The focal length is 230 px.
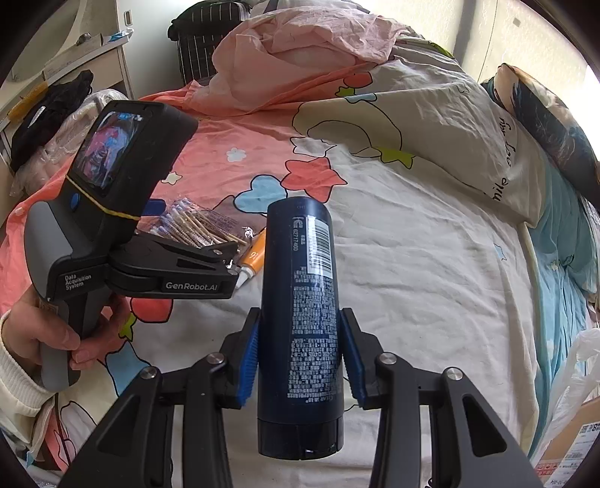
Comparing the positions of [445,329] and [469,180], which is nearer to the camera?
[445,329]

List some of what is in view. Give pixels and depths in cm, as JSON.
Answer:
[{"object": "navy bottle", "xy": [300, 319], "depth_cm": 9.7}]

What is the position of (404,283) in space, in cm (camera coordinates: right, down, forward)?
(9.6, 2.5, 19.7)

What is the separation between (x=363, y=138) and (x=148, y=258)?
0.341m

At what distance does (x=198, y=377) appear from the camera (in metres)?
0.066

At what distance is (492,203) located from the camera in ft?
0.866

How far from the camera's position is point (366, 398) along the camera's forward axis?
0.064m

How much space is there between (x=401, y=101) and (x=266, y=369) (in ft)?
1.167

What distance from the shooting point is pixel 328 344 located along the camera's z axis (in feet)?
0.312

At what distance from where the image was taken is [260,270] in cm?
20.0

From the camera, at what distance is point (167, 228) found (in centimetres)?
21.1

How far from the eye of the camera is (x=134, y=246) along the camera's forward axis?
0.106 m

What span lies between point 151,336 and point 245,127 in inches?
13.02

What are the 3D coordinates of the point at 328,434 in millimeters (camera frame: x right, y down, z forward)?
(12, 74, 75)

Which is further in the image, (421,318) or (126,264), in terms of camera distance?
(421,318)

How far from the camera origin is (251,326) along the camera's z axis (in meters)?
0.100

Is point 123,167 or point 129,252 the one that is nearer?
point 123,167

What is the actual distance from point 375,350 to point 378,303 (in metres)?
0.109
